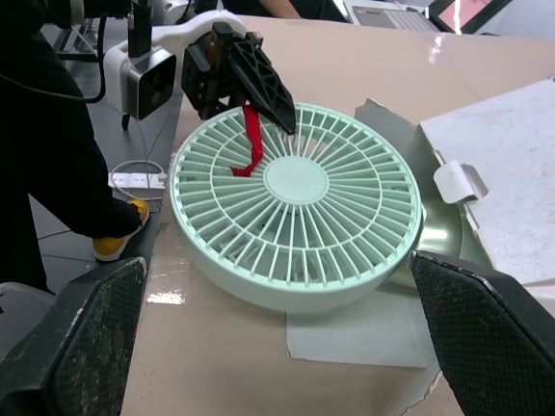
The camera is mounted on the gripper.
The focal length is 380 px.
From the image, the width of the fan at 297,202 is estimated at 5 inches.
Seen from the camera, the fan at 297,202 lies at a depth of 8 inches.
